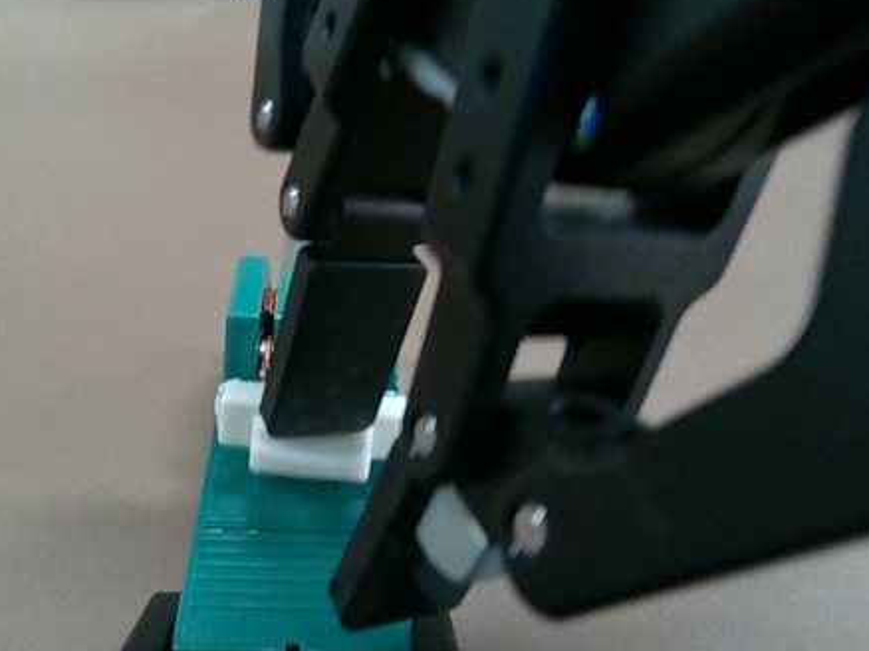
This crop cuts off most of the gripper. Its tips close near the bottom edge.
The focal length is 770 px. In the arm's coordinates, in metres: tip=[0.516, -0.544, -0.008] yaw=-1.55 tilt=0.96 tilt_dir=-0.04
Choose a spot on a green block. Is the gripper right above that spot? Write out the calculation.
Green block: at (270, 552)
Going straight down, the gripper lands at: (299, 634)
Error right in the picture ≈ -0.007 m
Error up in the picture ≈ 0.000 m
Picture right, in the arm's axes = (cos(yaw), sin(yaw)) = (cos(-1.55), sin(-1.55)) = (0.021, -1.000)
Picture up, in the arm's axes = (-sin(yaw), cos(yaw)) = (1.000, 0.021)
Move = error right × picture right + error up × picture up = -0.007 × (0.021, -1.000) + 0.000 × (1.000, 0.021) = (0.000, 0.007) m
Goal = tip + move = (0.516, -0.544) + (0.000, 0.007) = (0.516, -0.537) m
Distance to move = √(0.000² + 0.007²) = 0.007 m
Lined up (within 0.02 m)? 0.007 < 0.02, so yes
